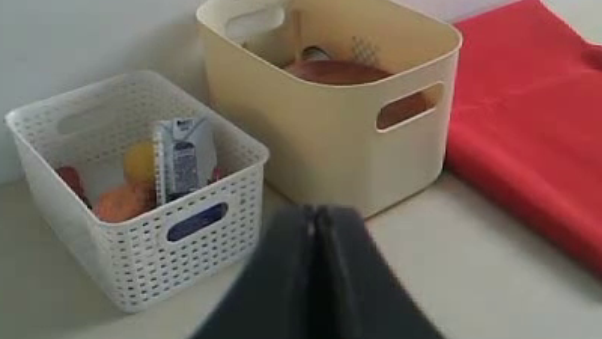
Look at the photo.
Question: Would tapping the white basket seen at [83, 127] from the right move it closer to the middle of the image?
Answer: no

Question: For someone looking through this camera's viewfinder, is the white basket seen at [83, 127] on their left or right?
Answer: left

